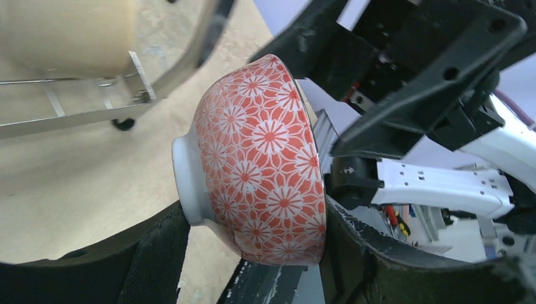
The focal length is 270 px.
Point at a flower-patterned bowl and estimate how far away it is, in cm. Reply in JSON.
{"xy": [246, 164], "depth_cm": 10.0}
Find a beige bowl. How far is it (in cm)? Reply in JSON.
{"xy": [66, 36], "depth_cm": 16.3}
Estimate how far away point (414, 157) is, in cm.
69.1
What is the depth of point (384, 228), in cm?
85.3
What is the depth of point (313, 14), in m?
0.189
